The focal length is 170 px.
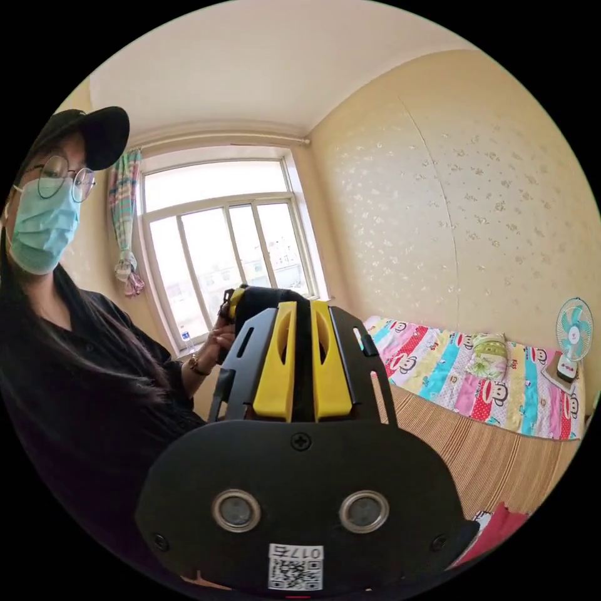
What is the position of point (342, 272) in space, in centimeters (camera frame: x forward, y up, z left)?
(213.1, 43.5, -53.0)

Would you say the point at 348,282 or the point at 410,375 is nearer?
the point at 410,375

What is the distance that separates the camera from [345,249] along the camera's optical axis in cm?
194.5

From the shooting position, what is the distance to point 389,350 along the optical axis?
1.294 metres

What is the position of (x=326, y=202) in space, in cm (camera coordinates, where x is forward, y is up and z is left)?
(188.3, 127.6, -31.9)

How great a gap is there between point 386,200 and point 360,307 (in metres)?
1.239

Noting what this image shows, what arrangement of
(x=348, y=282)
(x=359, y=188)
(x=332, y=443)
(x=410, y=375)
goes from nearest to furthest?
(x=332, y=443), (x=410, y=375), (x=359, y=188), (x=348, y=282)

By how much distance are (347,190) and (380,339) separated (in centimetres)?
157.4

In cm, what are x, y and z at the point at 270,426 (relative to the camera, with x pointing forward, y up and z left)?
(4.8, -3.9, 1.0)

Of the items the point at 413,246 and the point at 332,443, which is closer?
the point at 332,443

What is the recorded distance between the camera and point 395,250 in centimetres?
142.0

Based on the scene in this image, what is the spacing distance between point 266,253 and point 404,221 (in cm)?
147.0

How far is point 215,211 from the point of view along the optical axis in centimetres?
162.4

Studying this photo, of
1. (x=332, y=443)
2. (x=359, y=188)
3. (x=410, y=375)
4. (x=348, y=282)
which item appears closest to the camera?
(x=332, y=443)

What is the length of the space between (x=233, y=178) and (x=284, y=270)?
51.88 inches

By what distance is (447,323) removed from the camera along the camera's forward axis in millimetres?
1185

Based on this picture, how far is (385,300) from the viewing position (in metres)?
1.714

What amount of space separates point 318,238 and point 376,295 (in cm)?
94.8

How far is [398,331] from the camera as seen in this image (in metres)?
1.489

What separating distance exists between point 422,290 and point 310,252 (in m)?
1.336

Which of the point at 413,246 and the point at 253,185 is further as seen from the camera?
the point at 253,185

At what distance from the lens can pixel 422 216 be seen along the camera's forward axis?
3.537ft

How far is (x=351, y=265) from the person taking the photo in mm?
1959
